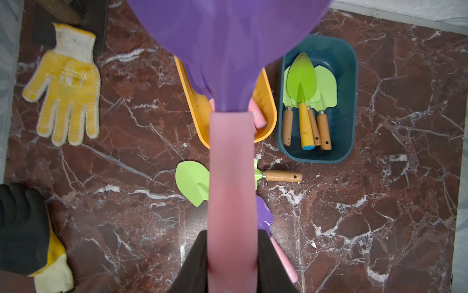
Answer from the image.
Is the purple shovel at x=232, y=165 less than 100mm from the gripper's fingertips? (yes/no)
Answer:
Yes
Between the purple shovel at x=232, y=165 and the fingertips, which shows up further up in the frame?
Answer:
The purple shovel at x=232, y=165
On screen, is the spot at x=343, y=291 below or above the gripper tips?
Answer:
Below
